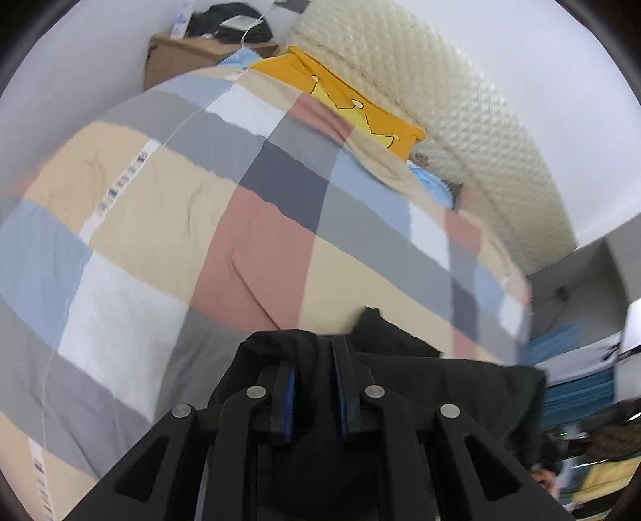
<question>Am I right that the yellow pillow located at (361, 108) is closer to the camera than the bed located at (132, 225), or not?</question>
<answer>Nope.</answer>
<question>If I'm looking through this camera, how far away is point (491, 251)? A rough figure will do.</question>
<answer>Approx. 786 millimetres.</answer>
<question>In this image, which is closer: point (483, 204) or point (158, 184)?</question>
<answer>Point (158, 184).</answer>
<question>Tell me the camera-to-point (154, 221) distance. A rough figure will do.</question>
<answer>Approx. 311 millimetres.</answer>
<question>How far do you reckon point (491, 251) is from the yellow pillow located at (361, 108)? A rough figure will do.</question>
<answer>Approx. 711 millimetres.</answer>
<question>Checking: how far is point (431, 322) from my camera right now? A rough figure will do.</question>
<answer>Approx. 556 millimetres.</answer>
